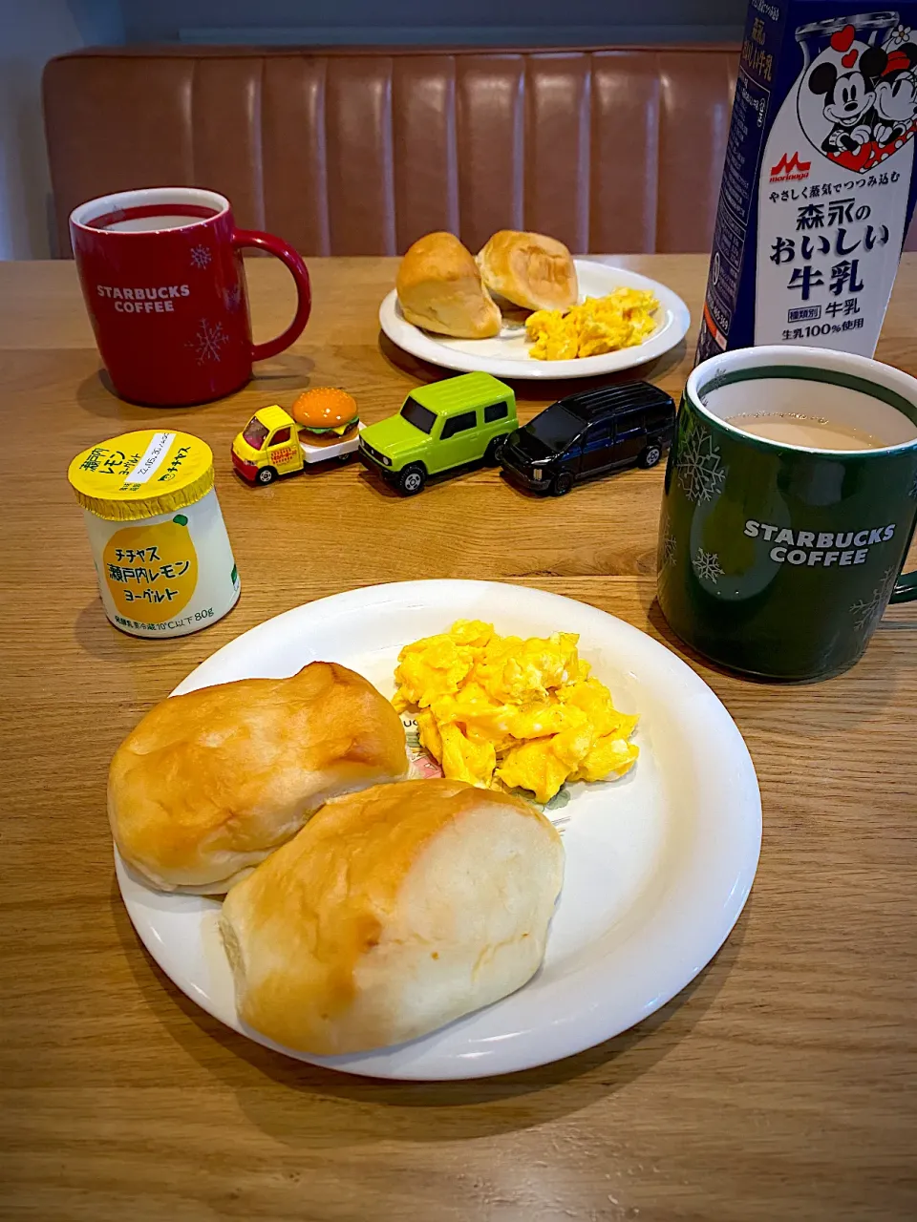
<question>Camera distance of the white plate at (x=610, y=834)? Answer in a sentence.</question>
<answer>From where the picture was taken, the white plate at (x=610, y=834) is about 0.480m away.</answer>
<question>In this picture, how far from the camera is the yellow foil lid? Answer in a sentence.</question>
<answer>Looking through the camera, the yellow foil lid is about 0.538m away.</answer>
<question>Is the smaller white plate at (x=516, y=343) or is the point at (x=175, y=816) the farther one from the camera? Answer in a sentence.</question>
<answer>Between the point at (x=175, y=816) and the smaller white plate at (x=516, y=343), the one that lies farther from the camera is the smaller white plate at (x=516, y=343).</answer>
<question>how far is it the red ceramic mug at (x=175, y=292) to the white plate at (x=610, y=834)
Answer in a sentence.</question>
<answer>Measured in 3D, the distance from the red ceramic mug at (x=175, y=292) to the white plate at (x=610, y=834) is 0.379m.</answer>
<question>How far does the point at (x=865, y=402) lie from the point of view of this shot? Answer in a sentence.</question>
<answer>From the viewpoint of this photo, the point at (x=865, y=402) is 0.543m away.</answer>
<question>For the red ceramic mug at (x=175, y=292) and the point at (x=789, y=932), whose distance to the camera is larger? Answer in a sentence.</question>
<answer>Of the red ceramic mug at (x=175, y=292) and the point at (x=789, y=932), the one with the larger depth is the red ceramic mug at (x=175, y=292).</answer>
<question>Please estimate how far the smaller white plate at (x=516, y=343) lies from the yellow foil lid at (x=142, y=474). Answer in a sentence.</question>
<answer>A straight line from the smaller white plate at (x=516, y=343) to the yellow foil lid at (x=142, y=474) would be 0.301m long.</answer>
